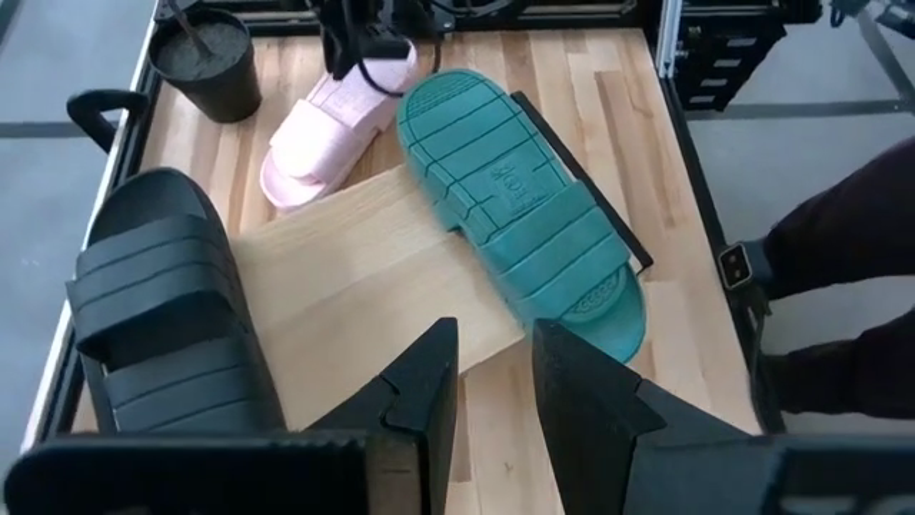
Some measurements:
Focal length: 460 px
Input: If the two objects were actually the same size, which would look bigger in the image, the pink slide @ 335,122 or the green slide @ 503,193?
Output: the green slide
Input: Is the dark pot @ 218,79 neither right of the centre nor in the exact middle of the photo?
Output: yes
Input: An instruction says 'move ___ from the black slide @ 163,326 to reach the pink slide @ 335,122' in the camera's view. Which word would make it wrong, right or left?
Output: left
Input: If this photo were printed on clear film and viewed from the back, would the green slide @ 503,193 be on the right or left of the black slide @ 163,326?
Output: left
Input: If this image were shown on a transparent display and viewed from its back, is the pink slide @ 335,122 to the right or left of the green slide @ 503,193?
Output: right
